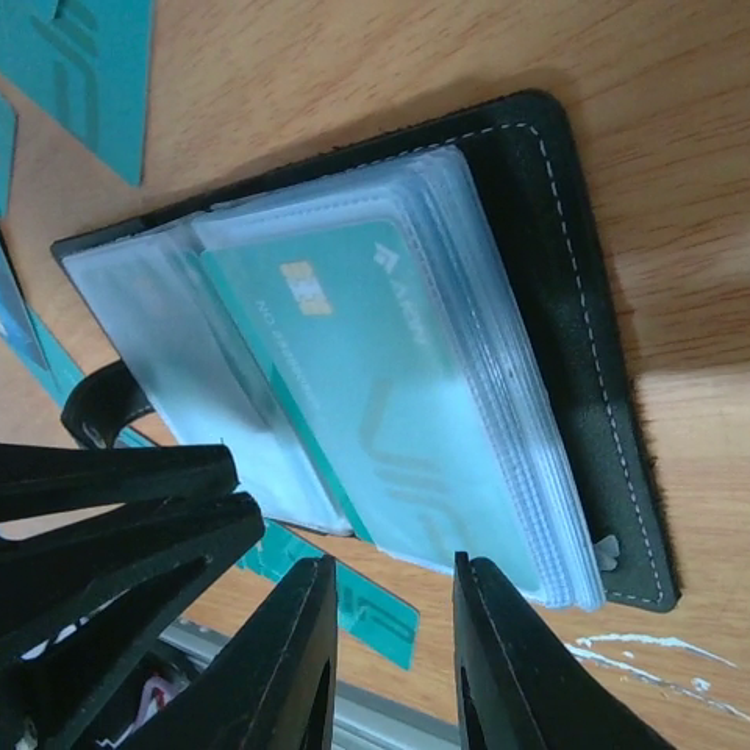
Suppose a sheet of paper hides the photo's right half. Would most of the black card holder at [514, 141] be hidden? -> Yes.
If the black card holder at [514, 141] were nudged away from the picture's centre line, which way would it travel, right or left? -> Right.
